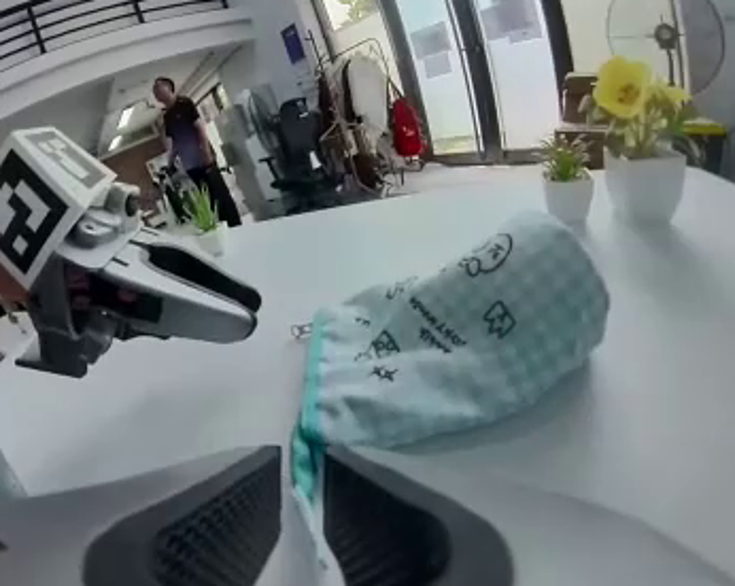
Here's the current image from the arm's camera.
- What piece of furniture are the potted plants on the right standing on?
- Table
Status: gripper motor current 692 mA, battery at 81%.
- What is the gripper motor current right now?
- The gripper motor current is 692 mA.
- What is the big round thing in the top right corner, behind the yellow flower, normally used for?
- Blowing air to cool people
- I wonder if point column 479, row 107 is further away from the camera than the pouch located at column 462, row 323.
- Yep.
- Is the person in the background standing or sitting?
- Standing up
